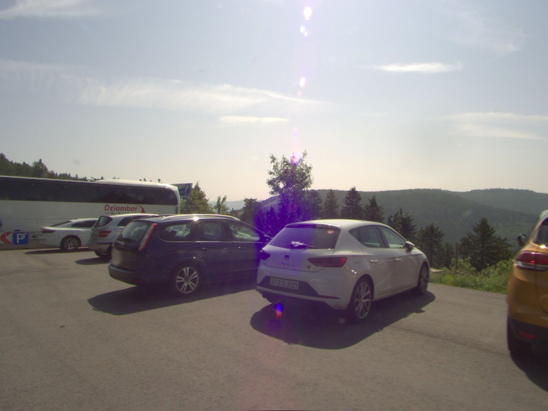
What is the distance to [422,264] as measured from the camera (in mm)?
6517

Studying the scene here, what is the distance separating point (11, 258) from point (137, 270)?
30.6 ft

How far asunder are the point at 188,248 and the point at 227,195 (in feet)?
82.9

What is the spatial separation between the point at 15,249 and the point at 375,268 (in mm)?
16856

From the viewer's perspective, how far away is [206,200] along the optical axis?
108ft

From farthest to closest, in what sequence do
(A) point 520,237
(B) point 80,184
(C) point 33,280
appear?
(B) point 80,184 → (C) point 33,280 → (A) point 520,237

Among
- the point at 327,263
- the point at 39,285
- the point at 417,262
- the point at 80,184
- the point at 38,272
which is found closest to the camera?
the point at 327,263

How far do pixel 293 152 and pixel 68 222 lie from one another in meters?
10.5

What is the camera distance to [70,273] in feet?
29.2

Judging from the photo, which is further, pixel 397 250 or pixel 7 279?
pixel 7 279

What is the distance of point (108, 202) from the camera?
1954 centimetres

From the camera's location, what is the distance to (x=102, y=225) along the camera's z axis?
11.7 m

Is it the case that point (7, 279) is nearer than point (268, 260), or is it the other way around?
point (268, 260)

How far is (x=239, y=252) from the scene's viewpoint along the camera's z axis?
7189 mm

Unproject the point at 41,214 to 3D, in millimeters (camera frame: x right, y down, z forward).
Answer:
(-11816, 440, 17531)

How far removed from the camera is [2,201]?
54.2 ft

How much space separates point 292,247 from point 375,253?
1370 millimetres

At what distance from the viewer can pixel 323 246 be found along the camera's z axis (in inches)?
185

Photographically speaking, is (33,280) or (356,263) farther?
(33,280)

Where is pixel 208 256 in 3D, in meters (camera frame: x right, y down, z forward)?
(-1.29, 0.96, 6.70)

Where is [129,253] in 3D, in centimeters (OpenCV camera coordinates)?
(-257, 83, 608)

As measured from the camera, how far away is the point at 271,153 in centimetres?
1537

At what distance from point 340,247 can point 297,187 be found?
10.2 metres
